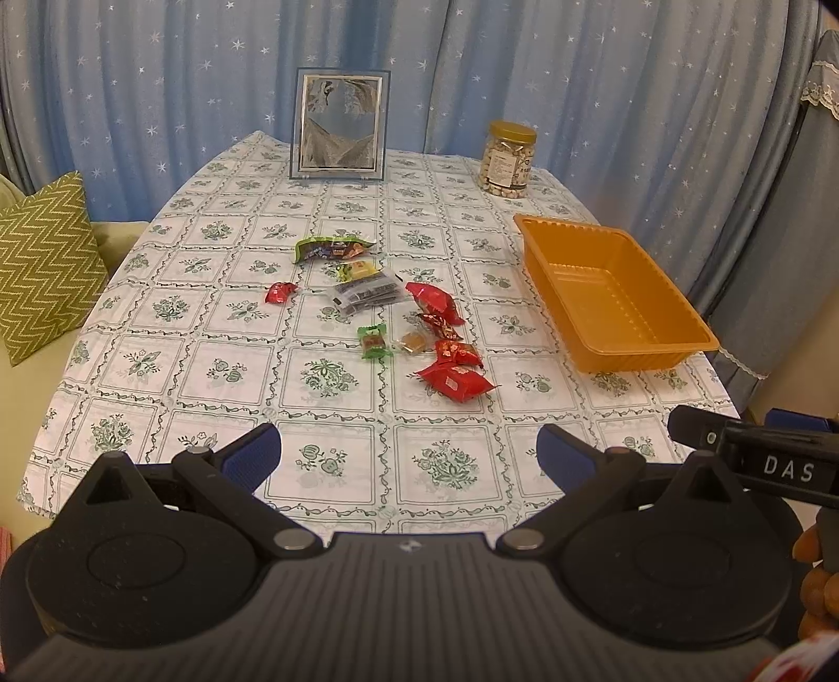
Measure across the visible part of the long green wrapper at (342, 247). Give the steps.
Real size ≈ 10.2 cm
Edges: (295, 251), (373, 245)
Size in pixels = √((373 - 295)² + (251 - 245)²) = 78 px
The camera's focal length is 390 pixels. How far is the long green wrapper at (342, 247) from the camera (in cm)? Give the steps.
Distance = focal length × real size / size in pixels = 390 × 10.2 / 78 = 51.0 cm
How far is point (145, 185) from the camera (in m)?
0.898
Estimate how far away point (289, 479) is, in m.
0.281
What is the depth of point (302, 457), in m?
0.297
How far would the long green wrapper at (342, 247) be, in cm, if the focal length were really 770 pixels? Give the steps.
Distance = focal length × real size / size in pixels = 770 × 10.2 / 78 = 100.7 cm
